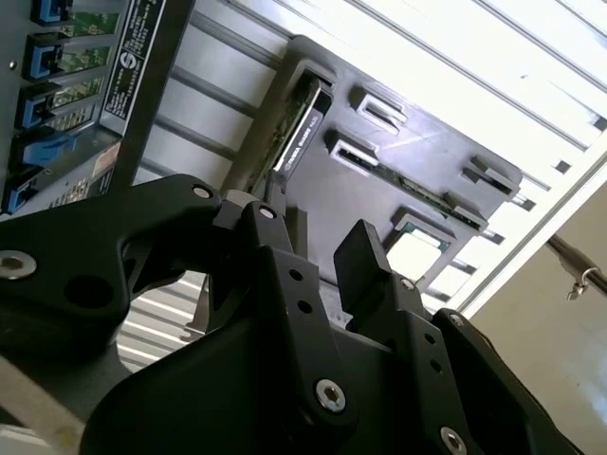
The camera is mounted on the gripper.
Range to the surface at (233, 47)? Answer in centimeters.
26.5 centimeters
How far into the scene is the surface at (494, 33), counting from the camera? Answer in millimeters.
263 millimeters
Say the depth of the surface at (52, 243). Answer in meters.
0.068 meters
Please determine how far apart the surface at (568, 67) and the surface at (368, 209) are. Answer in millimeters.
181 millimeters
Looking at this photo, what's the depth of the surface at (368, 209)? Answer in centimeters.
32.1 centimeters
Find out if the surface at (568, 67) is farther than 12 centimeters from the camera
yes
